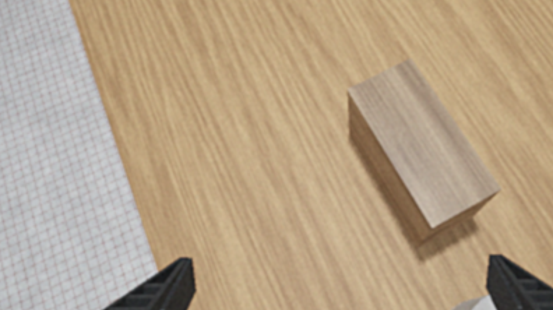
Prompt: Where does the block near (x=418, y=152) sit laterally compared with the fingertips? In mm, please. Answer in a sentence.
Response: To be in line with the block near (x=418, y=152), the fingertips should slide 51 millimeters right.

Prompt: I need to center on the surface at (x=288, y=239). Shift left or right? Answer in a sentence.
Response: The surface at (x=288, y=239) lies to the gripper's left.

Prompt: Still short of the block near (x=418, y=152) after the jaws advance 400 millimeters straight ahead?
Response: nope

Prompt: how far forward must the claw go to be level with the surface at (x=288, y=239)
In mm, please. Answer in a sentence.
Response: Counting only the direction the gripper points, the surface at (x=288, y=239) is ahead of the jaw tips by 186 millimeters.

